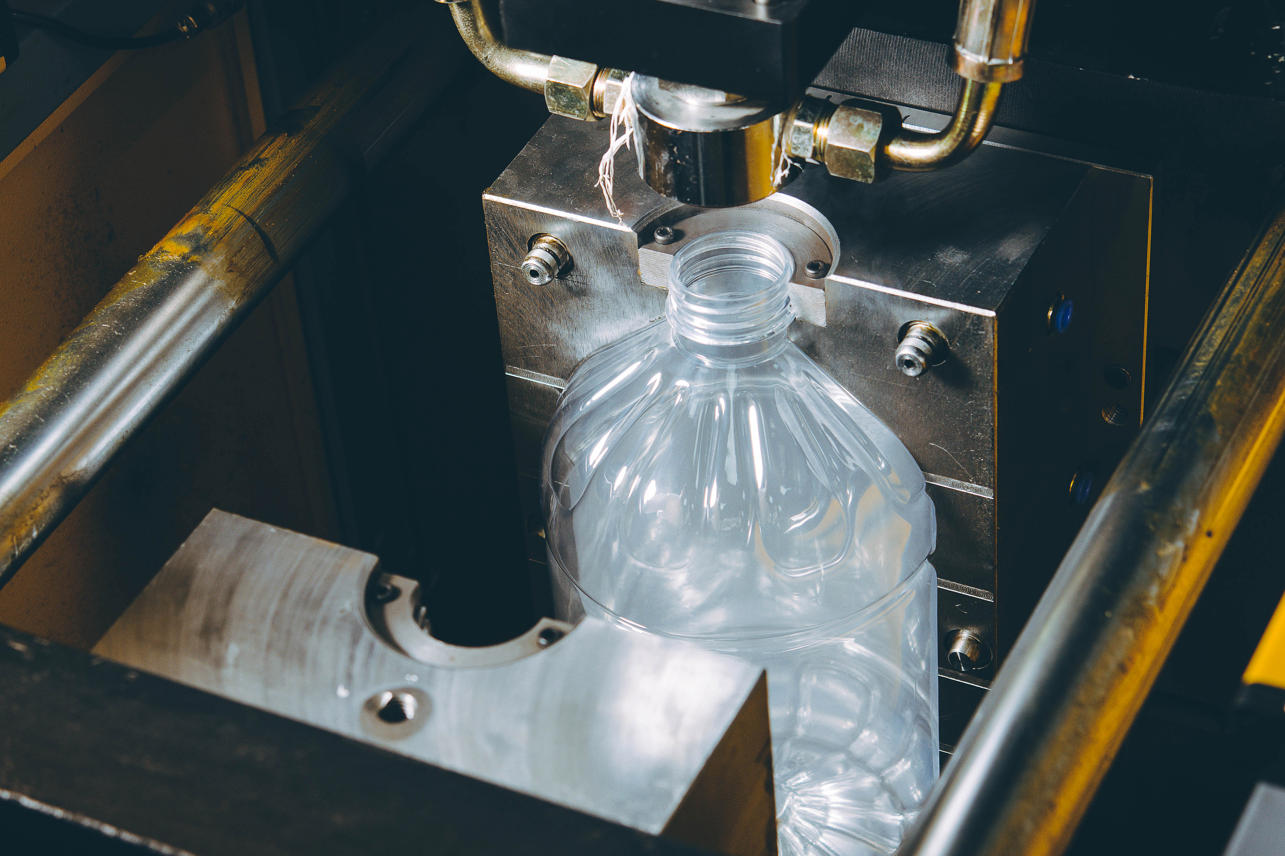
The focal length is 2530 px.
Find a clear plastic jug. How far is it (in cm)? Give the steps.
Location: (759, 544)
Opposite edges: (671, 267), (892, 852)
Apparent size = √((892 - 671)² + (852 - 267)²) = 625 px
Actual size ≈ 28.8 cm
Distance = focal length · actual size / apparent size = 2530 · 28.8 / 625 = 116.6 cm
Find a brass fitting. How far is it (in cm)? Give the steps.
Location: (840, 137)
Opposite edges: (790, 126), (883, 144)
Apparent size = √((883 - 790)² + (144 - 126)²) = 95 px
Actual size ≈ 3.7 cm
Distance = focal length · actual size / apparent size = 2530 · 3.7 / 95 = 98.5 cm
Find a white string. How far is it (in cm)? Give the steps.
Location: (616, 143)
Opposite edges: (609, 214), (632, 72)
Apparent size = √((632 - 609)² + (214 - 72)²) = 144 px
Actual size ≈ 6.0 cm
Distance = focal length · actual size / apparent size = 2530 · 6.0 / 144 = 105.4 cm
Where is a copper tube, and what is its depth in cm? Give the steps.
Location: (951, 135)
Opposite edges: (896, 167), (1001, 91)
Apparent size = √((1001 - 896)² + (167 - 91)²) = 130 px
Actual size ≈ 5.1 cm
Distance = focal length · actual size / apparent size = 2530 · 5.1 / 130 = 99.3 cm
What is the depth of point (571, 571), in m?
1.229
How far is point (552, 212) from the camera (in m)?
1.098
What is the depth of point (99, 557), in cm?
131.7
